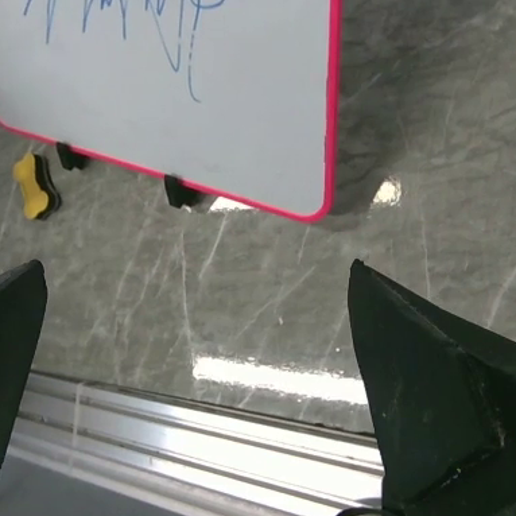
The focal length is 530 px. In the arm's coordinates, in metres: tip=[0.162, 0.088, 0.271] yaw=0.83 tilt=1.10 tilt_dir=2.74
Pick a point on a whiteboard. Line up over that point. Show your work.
Whiteboard: at (152, 27)
Spot straight below the gripper: (418, 275)
Error right in the image ≈ -0.156 m
Error up in the image ≈ 0.181 m
Image right, in the arm's axes = (cos(yaw), sin(yaw)) = (cos(0.83), sin(0.83)) = (0.675, 0.738)
Image up, in the arm's axes = (-sin(yaw), cos(yaw)) = (-0.738, 0.675)
Move = error right · image right + error up · image up = -0.156 · (0.675, 0.738) + 0.181 · (-0.738, 0.675) = (-0.239, 0.007) m
Target = tip + move = (0.162, 0.088) + (-0.239, 0.007) = (-0.077, 0.095) m
Length of the move = √((-0.239)² + 0.007²) = 0.239 m
Lined up already (within 0.02 m)? 0.239 ≥ 0.02, so no
